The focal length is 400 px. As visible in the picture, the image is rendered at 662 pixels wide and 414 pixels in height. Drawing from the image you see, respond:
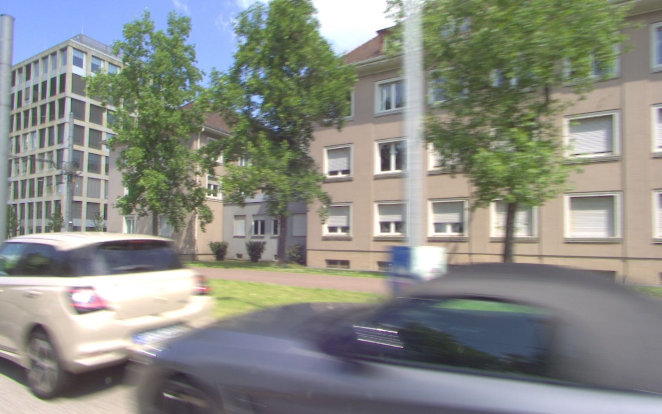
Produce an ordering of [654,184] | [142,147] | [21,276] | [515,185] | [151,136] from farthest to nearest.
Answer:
1. [151,136]
2. [142,147]
3. [654,184]
4. [515,185]
5. [21,276]

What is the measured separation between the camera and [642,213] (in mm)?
18152

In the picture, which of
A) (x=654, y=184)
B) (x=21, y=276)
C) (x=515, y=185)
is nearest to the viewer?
(x=21, y=276)

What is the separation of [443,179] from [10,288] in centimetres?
2097

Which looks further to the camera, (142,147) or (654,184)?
(142,147)

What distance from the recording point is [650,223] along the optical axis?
1800 centimetres

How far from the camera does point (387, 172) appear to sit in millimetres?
24363

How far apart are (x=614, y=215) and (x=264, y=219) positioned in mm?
21659

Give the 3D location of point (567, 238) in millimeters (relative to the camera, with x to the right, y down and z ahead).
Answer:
(11191, 1472, 19418)

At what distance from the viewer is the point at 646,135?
60.2ft

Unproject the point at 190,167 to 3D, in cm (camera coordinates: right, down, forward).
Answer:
(-875, -233, 2447)

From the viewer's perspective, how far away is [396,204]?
23.9 m

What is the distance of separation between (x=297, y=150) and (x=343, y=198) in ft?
20.5

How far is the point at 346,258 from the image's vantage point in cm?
2497

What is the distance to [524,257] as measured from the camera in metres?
20.2

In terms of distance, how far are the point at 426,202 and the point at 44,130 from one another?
216 ft

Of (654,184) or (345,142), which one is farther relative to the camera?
(345,142)

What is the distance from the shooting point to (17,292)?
12.4 feet

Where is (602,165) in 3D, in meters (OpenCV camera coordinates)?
(12.49, -1.81, 19.05)

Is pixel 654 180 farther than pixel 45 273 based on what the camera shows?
Yes

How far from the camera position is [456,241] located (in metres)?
21.8

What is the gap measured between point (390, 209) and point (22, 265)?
21096 mm

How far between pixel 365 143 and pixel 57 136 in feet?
185
